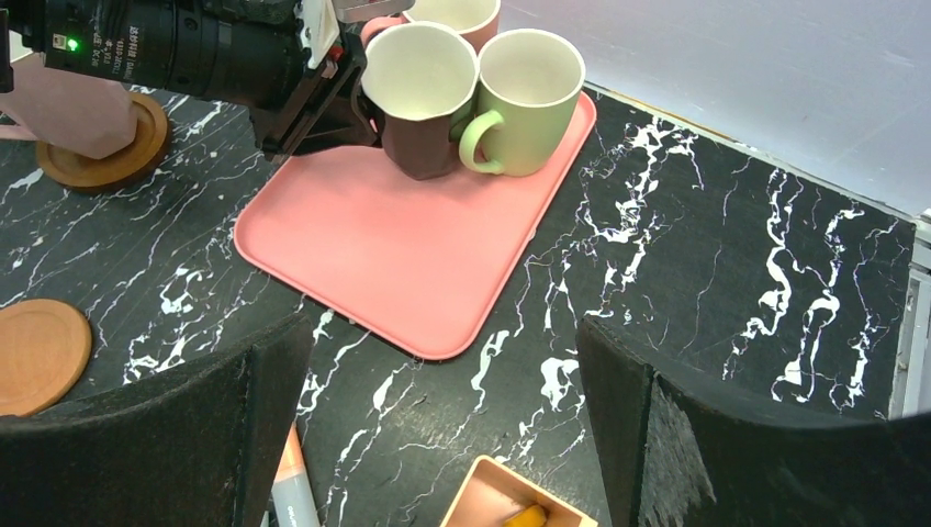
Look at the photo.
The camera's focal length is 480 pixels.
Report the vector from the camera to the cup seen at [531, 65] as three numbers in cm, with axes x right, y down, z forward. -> (5.3, -16.5, 38.6)
